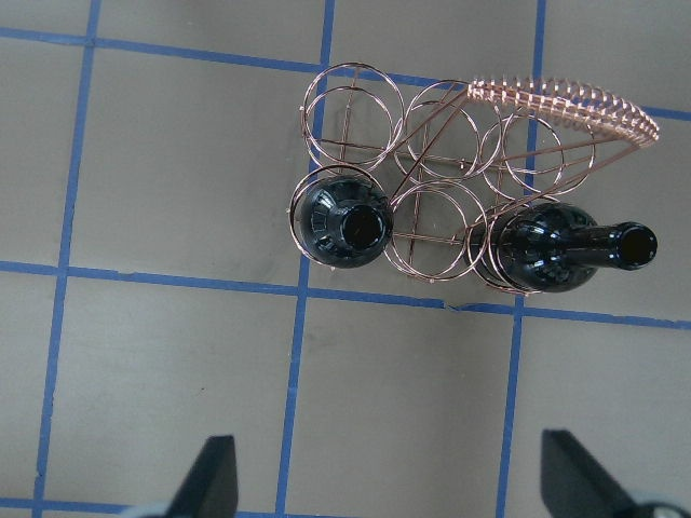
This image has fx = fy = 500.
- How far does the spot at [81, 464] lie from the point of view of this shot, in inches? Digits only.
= 20.1
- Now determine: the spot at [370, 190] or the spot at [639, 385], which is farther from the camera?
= spot at [639, 385]
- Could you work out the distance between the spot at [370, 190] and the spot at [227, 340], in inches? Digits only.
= 9.8
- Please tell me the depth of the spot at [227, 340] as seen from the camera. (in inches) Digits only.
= 20.7
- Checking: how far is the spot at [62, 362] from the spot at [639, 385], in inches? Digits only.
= 24.6
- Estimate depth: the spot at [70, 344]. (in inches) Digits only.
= 20.2
